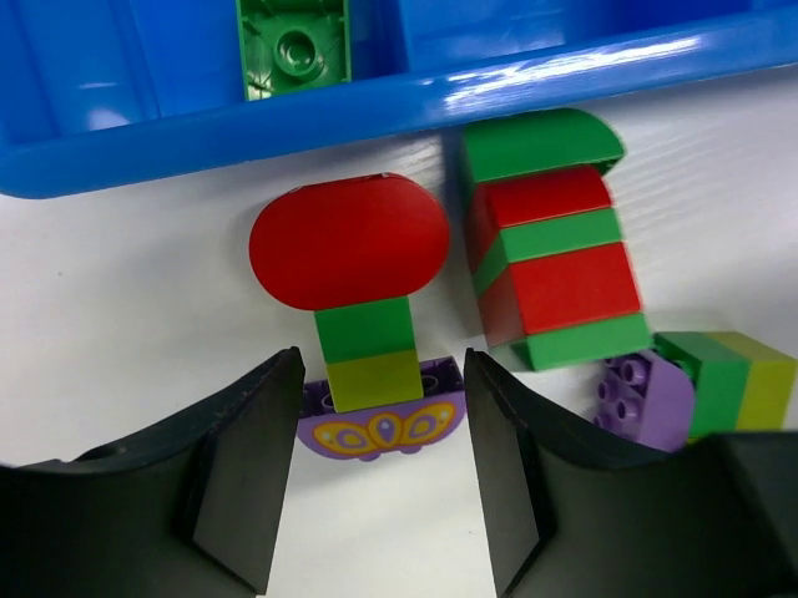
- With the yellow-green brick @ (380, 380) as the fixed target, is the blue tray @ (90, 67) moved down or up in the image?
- Down
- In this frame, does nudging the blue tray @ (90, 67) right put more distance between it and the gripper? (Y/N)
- N
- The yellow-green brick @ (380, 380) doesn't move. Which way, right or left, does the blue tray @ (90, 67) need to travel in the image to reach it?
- Right
